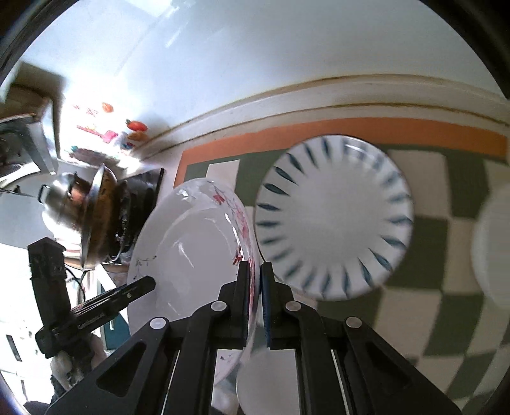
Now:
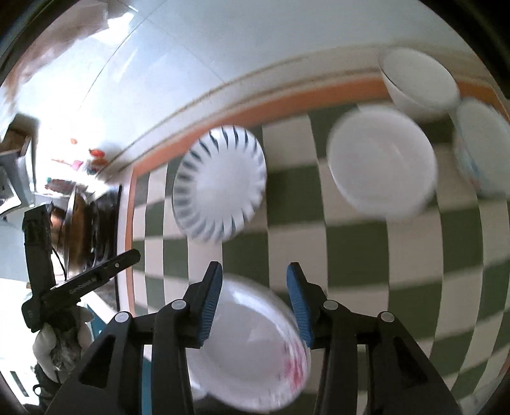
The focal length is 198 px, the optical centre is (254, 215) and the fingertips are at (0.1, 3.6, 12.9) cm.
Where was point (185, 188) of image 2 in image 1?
[274, 204]
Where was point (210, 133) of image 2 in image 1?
[323, 139]
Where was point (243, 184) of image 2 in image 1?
[364, 222]
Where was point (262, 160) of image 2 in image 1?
[402, 198]
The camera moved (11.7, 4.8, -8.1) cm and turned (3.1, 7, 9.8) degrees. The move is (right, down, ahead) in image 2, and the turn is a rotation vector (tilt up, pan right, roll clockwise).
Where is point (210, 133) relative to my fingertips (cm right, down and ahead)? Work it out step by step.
Same point in image 1: (323, 139)
Lens distortion: too large to triangulate
Estimated depth ≈ 31.2 cm
Right of the camera ≈ -7.6 cm
Down from the camera ≈ -13.9 cm
From the fingertips = (right, down, depth) − fingertips = (-7.6, -13.9, 31.2) − (0.1, 3.6, 12.9) = (-7.7, -17.5, 18.3) cm
Between the fingers? no
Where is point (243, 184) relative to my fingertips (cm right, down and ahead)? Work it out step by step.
Same point in image 1: (364, 222)
Lens distortion: too large to triangulate
Estimated depth ≈ 29.8 cm
Right of the camera = (x − centre x) × depth / focal length = (243 − 254) × 29.8 / 198 = -1.7 cm
Down from the camera = (y − centre y) × depth / focal length = (184 − 215) × 29.8 / 198 = -4.7 cm
From the fingertips = (right, down, depth) − fingertips = (-1.7, -4.7, 29.8) − (0.1, 3.6, 12.9) = (-1.8, -8.3, 16.9) cm
Between the fingers? no
